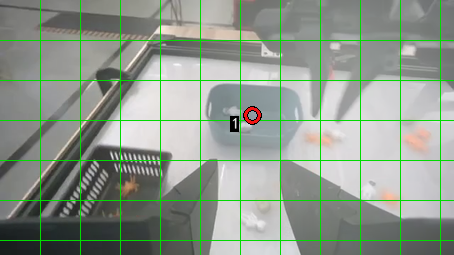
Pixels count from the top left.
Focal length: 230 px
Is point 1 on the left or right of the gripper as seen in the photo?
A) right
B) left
A
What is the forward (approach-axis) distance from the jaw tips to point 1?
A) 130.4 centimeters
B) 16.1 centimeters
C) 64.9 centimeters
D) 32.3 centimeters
D
